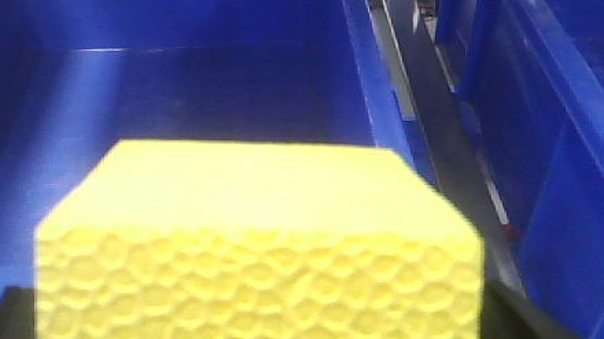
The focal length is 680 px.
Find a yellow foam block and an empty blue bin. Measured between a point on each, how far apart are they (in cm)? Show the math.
Yellow foam block: at (261, 320), depth ≈ 8.0 cm
Empty blue bin: at (159, 102), depth ≈ 67.4 cm
Gap in the image plane ≈ 11.4 cm
Depth gap = 67.4 - 8.0 = 59.4 cm
Straight-line distance = sqrt(gap in the image plane^2 + depth gap^2) = sqrt(11.4^2 + 59.4^2) = 60.5 cm
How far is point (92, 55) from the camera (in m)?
0.738
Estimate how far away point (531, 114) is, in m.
0.473
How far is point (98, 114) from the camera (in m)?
0.660
